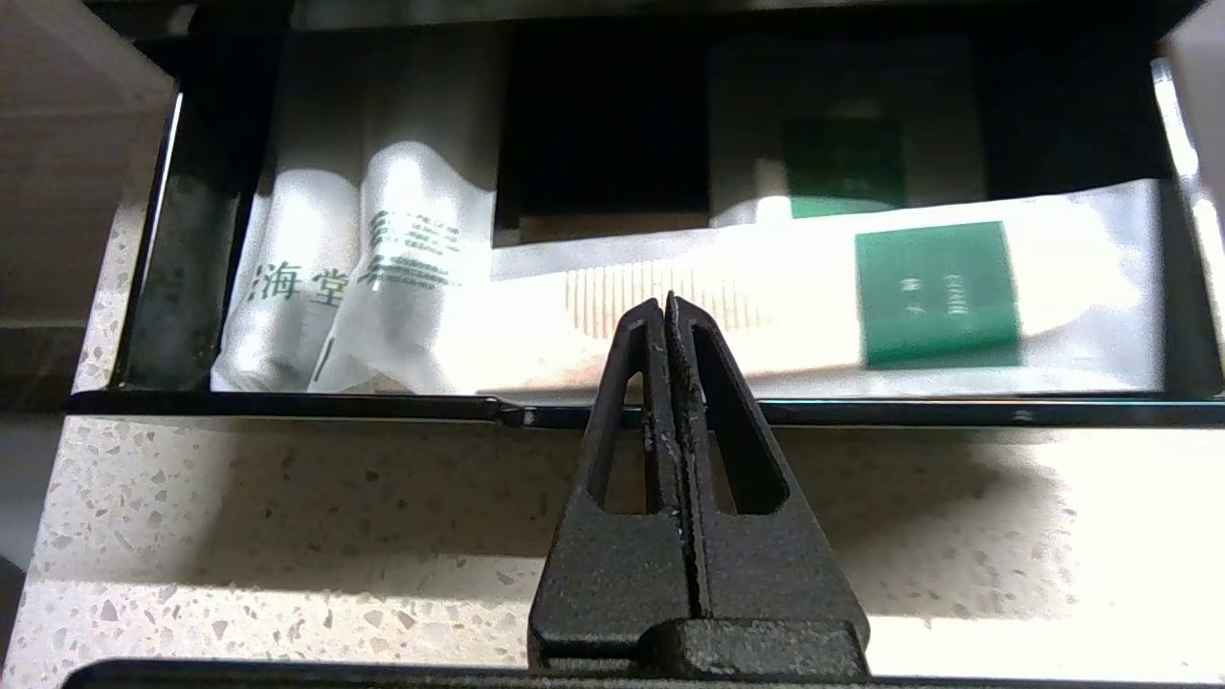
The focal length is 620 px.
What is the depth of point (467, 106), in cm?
15.1
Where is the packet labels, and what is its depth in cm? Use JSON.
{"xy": [938, 291], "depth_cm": 12.0}
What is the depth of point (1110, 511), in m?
0.149
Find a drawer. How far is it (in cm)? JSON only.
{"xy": [602, 124], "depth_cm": 16.0}
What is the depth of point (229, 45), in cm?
13.8
